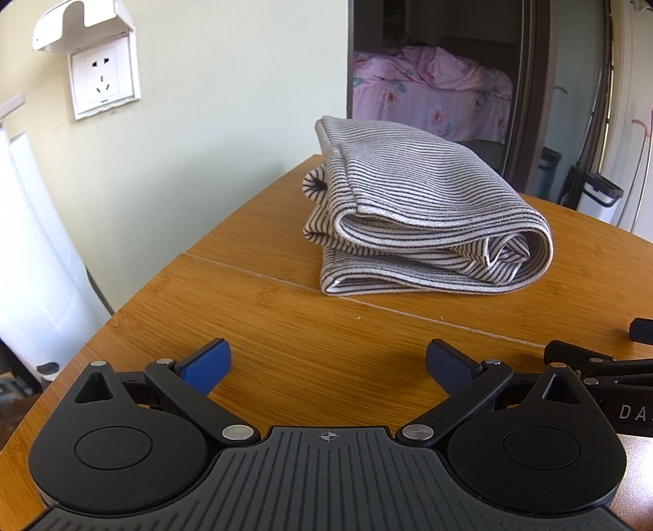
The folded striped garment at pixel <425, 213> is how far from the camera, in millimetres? The camera is 162 millimetres from the folded striped garment at pixel <425, 213>.
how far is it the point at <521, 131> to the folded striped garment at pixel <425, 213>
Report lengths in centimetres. Just about 100.8 centimetres.
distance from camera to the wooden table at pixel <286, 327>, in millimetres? 167 millimetres, roughly.
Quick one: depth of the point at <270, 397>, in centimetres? Around 13.2 centimetres.
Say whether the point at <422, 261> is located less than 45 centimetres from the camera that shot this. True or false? True
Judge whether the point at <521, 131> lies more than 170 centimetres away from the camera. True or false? False
